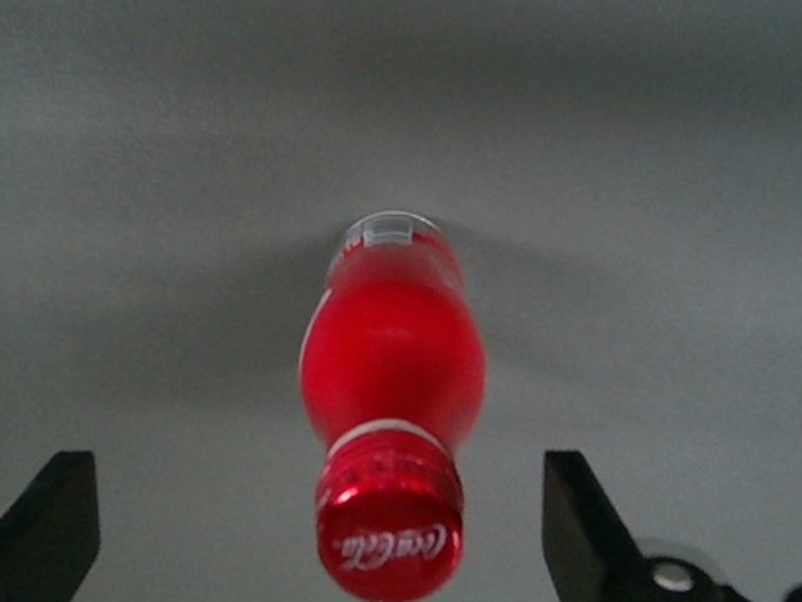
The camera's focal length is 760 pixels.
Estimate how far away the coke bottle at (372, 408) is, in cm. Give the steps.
True size ≈ 4.0 cm
Edge pixels: (307, 408), (478, 408)
Size in pixels = 478 - 307 = 171 px
Depth = focal length · true size / size in pixels = 760 · 4.0 / 171 = 17.8 cm
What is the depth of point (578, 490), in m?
0.12
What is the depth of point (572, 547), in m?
0.11
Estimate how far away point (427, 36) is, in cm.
29.0
